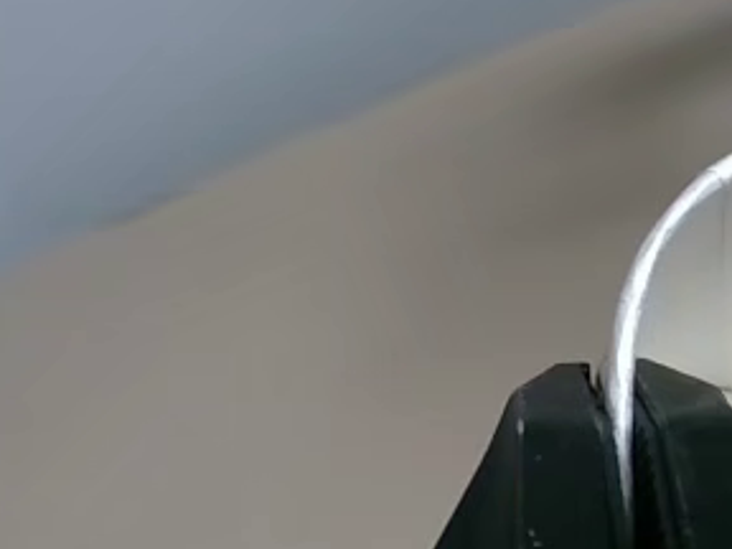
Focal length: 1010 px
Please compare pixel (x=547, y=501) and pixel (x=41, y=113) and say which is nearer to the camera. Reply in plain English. Pixel (x=547, y=501), by the look of it.
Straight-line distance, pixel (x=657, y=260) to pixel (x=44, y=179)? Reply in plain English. I get 33.8 in.
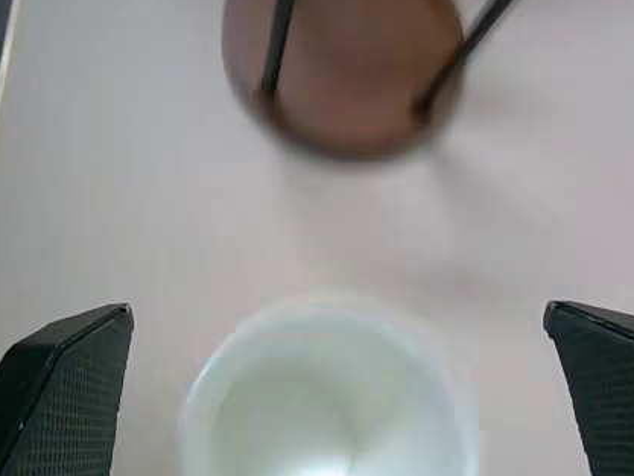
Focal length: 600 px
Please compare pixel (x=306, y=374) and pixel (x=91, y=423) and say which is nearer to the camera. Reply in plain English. Pixel (x=91, y=423), by the look of it.
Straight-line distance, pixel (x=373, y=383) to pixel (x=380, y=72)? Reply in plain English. I get 5.1 in.
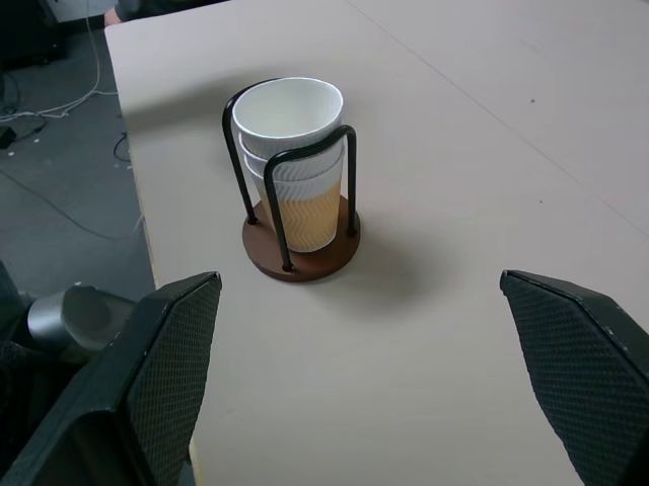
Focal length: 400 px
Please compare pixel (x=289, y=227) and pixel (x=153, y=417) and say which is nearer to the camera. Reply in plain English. Pixel (x=153, y=417), by the look of it.
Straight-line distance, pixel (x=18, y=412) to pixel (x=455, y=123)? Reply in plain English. I get 20.3 in.
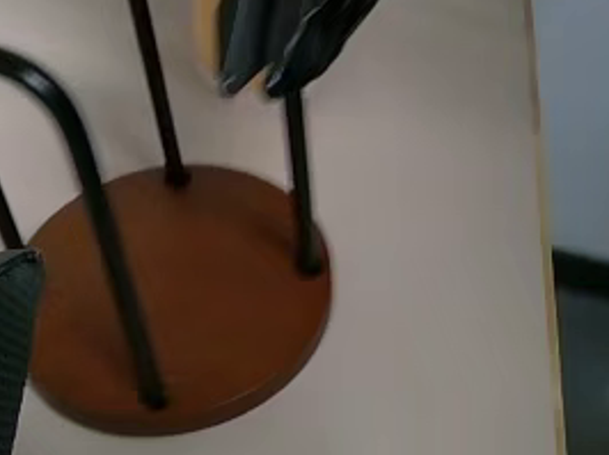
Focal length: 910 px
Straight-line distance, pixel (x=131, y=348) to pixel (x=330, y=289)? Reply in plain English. I get 3.1 in.
